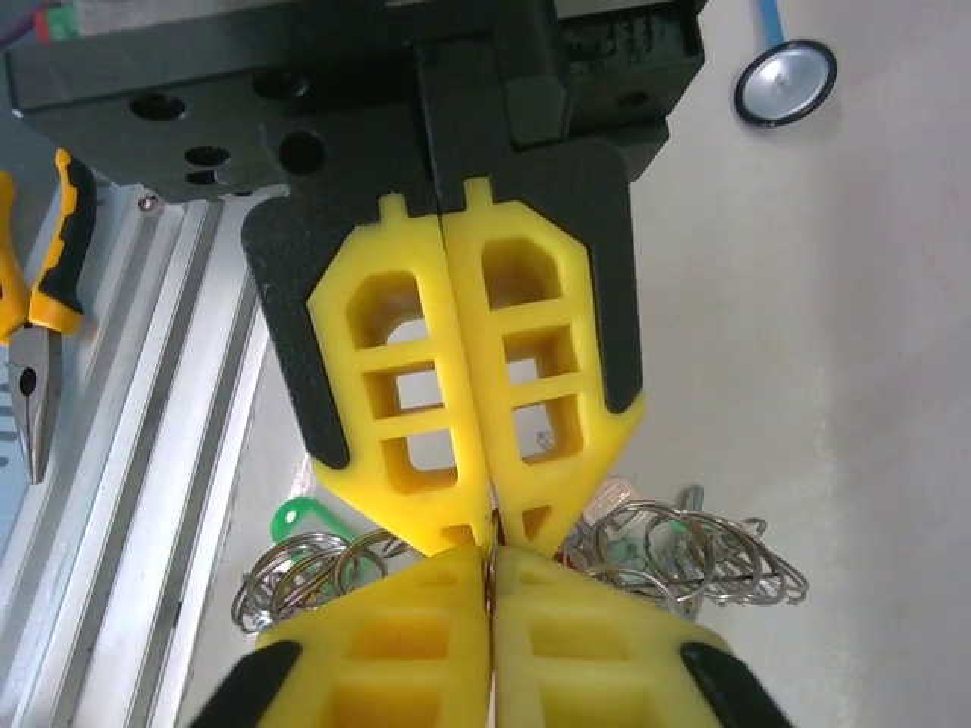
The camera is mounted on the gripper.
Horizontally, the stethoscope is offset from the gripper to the right.
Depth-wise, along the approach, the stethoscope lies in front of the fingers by 25.0 centimetres.
